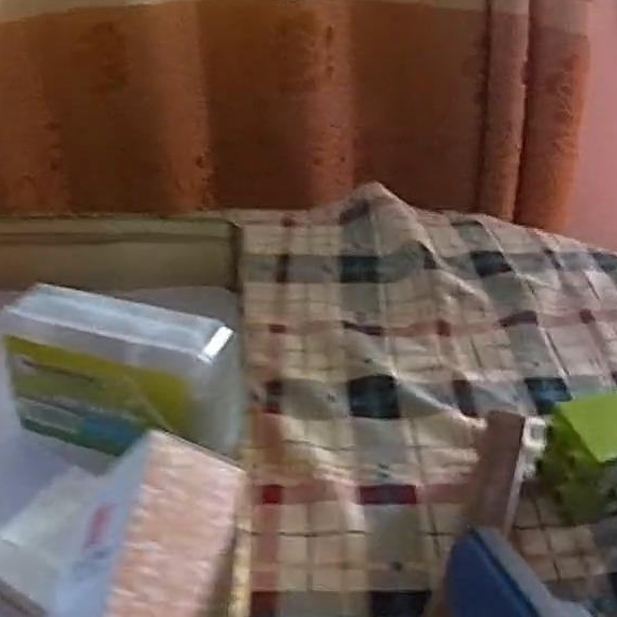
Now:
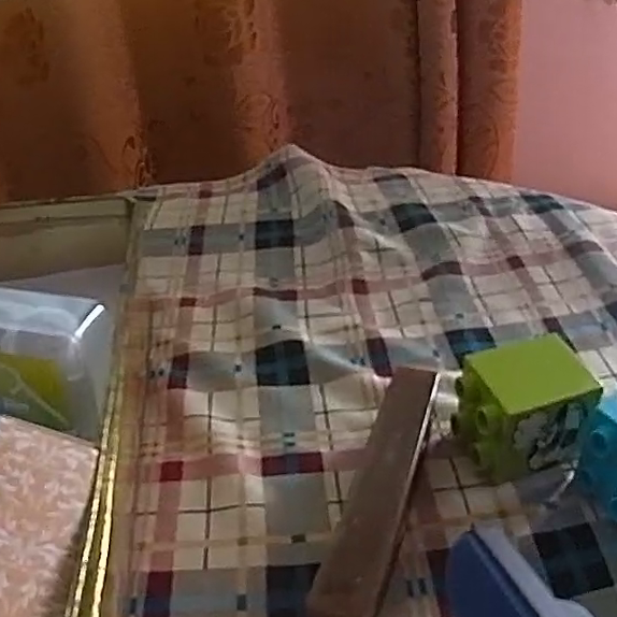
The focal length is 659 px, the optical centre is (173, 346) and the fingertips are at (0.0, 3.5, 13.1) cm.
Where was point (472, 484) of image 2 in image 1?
[553, 523]
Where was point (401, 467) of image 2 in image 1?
[501, 504]
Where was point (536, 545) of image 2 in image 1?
[610, 583]
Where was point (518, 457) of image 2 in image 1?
[597, 501]
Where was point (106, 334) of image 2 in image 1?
[235, 357]
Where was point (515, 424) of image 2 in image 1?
[601, 470]
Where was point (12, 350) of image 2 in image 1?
[137, 364]
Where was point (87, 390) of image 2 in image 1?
[217, 410]
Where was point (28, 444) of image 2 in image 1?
[182, 460]
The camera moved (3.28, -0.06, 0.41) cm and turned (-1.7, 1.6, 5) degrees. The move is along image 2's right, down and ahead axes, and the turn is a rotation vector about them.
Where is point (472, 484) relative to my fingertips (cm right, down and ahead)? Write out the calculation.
Match in image 1: (553, 523)
Lens distortion: too large to triangulate
Estimated depth ≈ 19.5 cm
Right of the camera ≈ 9.7 cm
Down from the camera ≈ 4.5 cm
From the fingertips = (right, down, depth) − fingertips = (9.7, 4.5, 19.5) − (0.0, 3.5, 13.1) = (9.7, 1.0, 6.4) cm
If I closed now, would that point be between the fingertips? no
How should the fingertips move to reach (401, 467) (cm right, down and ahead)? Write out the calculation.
Match in image 1: (501, 504)
Lens distortion: too large to triangulate
Estimated depth ≈ 17.7 cm
Right of the camera ≈ 6.5 cm
Down from the camera ≈ 3.4 cm
From the fingertips = (right, down, depth) − fingertips = (6.5, 3.4, 17.7) − (0.0, 3.5, 13.1) = (6.5, -0.1, 4.6) cm
If I closed now, would that point be between the fingertips? no
